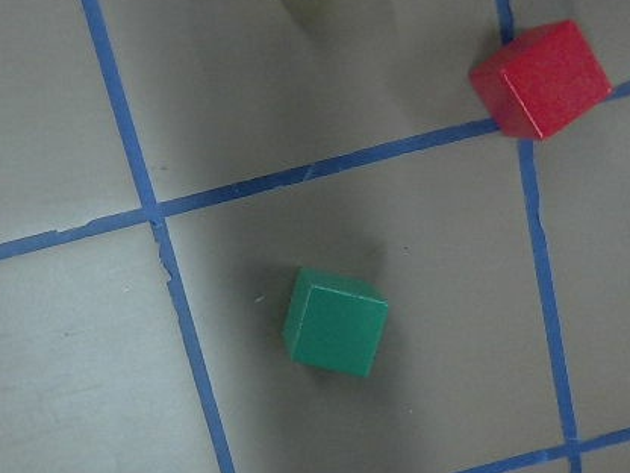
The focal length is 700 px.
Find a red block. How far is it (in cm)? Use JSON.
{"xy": [545, 78], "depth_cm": 39.0}
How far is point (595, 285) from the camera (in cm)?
47.1
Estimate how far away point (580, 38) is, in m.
0.386
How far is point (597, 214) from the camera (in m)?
0.460
